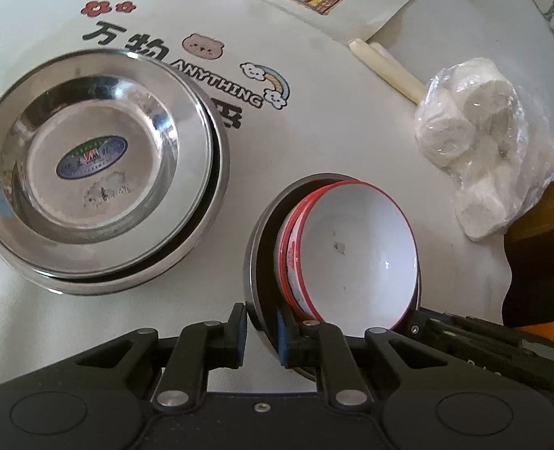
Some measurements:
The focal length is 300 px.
The steel bowl at (259,250) has a depth from the camera of six inches.
The spot at pixel (149,268) lies at a distance from the spot at pixel (326,355) of about four inches.
The 3D distance between the spot at pixel (182,95) and the steel bowl at (259,250) comes to five inches.
The z-distance from the camera to the spot at pixel (33,150) is six inches.
From where the picture was taken, the spot at pixel (172,182) is about seven inches away.
The depth of the spot at pixel (182,95) is seven inches.
